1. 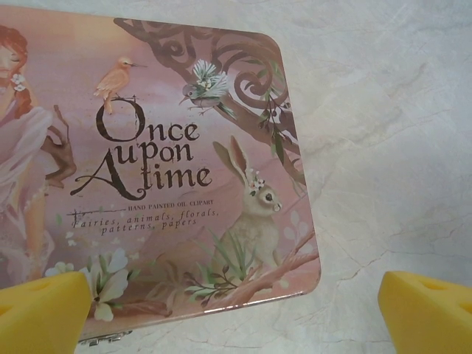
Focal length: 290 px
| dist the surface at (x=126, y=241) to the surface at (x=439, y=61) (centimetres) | 46.5 |
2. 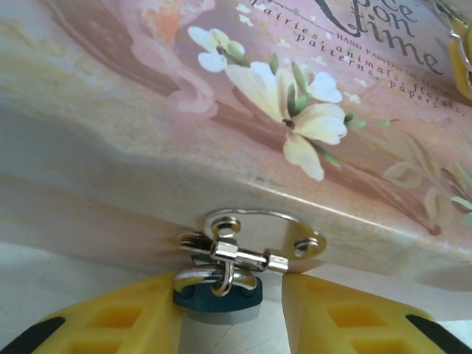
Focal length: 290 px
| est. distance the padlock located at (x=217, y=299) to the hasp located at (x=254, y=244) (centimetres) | 2.4 |
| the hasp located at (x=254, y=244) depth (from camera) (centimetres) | 6.4 |
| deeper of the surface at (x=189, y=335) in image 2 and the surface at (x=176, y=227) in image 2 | surface at (x=189, y=335) in image 2 |
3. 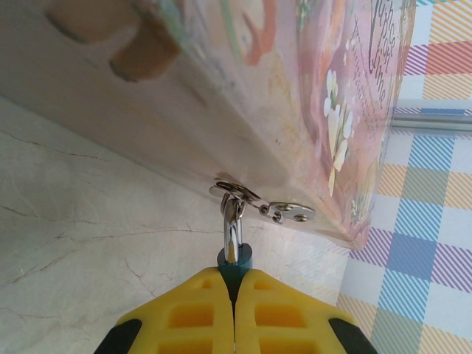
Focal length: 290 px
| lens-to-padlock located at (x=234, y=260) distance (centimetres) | 9.0 |
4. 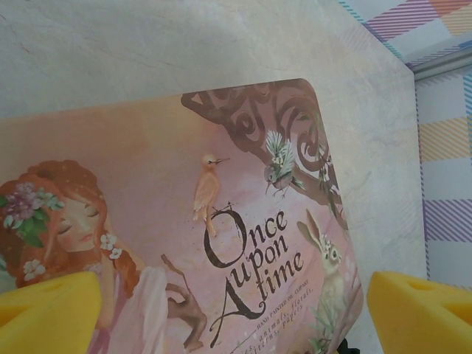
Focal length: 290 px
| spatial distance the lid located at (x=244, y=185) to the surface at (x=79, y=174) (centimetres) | 7.6 |
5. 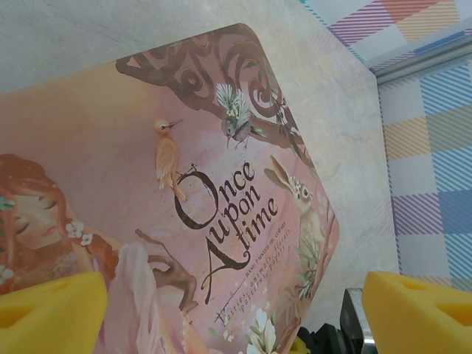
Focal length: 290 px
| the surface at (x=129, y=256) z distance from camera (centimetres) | 11.0 |
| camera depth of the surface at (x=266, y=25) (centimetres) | 36.4 |
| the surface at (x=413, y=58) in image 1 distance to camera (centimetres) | 38.1 |
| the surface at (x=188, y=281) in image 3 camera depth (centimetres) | 8.1 |
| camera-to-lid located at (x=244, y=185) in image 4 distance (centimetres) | 14.8 |
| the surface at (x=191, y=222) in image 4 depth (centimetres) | 12.6 |
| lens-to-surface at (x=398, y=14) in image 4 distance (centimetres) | 48.5 |
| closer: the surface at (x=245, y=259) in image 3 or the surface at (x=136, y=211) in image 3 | surface at (x=245, y=259) in image 3 |
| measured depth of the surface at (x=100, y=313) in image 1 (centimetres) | 13.4 |
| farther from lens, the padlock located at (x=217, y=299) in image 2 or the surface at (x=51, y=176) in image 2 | padlock located at (x=217, y=299) in image 2 |
